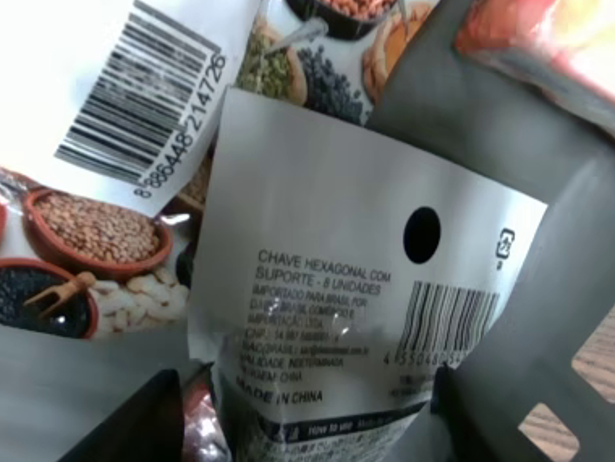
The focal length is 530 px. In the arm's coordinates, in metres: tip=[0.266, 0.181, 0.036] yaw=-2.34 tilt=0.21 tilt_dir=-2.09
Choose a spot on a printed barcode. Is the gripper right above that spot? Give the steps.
Printed barcode: pixel (450, 328)
Where the gripper would land: (305, 396)
Error right in the picture ≈ 0.028 m
Error up in the picture ≈ 0.009 m
Picture right, in the arm's axes = (cos(yaw), sin(yaw)) = (cos(-2.34), sin(-2.34)) = (-0.696, -0.718)
Picture up, in the arm's axes = (-sin(yaw), cos(yaw)) = (0.718, -0.696)
Move = error right * picture right + error up * picture up = 0.028 * (-0.696, -0.718) + 0.009 * (0.718, -0.696) = (-0.013, -0.026) m
Goal = tip + move = (0.266, 0.181) + (-0.013, -0.026) = (0.253, 0.155) m
Distance to move = sqrt((-0.013)^2 + (-0.026)^2) = 0.029 m
Lined up (within 0.02 m)? 0.029 >= 0.02, so no
